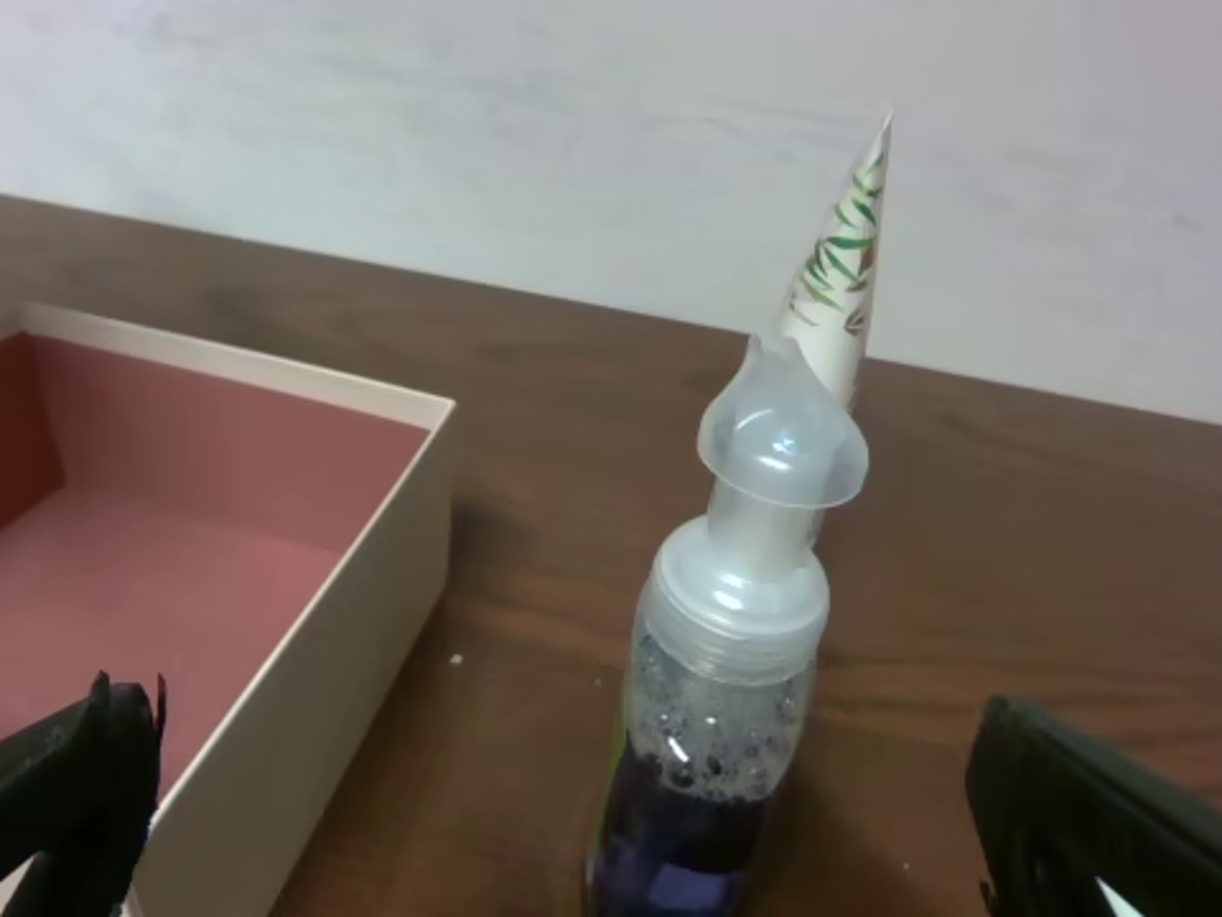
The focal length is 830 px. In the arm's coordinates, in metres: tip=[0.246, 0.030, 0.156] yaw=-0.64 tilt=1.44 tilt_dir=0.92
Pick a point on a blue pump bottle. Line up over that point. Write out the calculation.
Blue pump bottle: pixel (734, 689)
Where the gripper would land: below the image
Offset right in the image ≈ 0.039 m
Offset up in the image ≈ 0.059 m
Image right, in the arm's axes = (cos(yaw), sin(yaw)) = (cos(-0.64), sin(-0.64)) = (0.802, -0.597)
Image up, in the arm's axes = (-sin(yaw), cos(yaw)) = (0.597, 0.802)
Move = offset right * image right + offset up * image up = 0.039 * (0.802, -0.597) + 0.059 * (0.597, 0.802) = (0.067, 0.024) m
Target = tip + move = (0.246, 0.030) + (0.067, 0.024) = (0.313, 0.054) m
Distance to move = sqrt(0.067^2 + 0.024^2) = 0.071 m
Already lined up (within 0.02 m)? 0.071 >= 0.02, so no
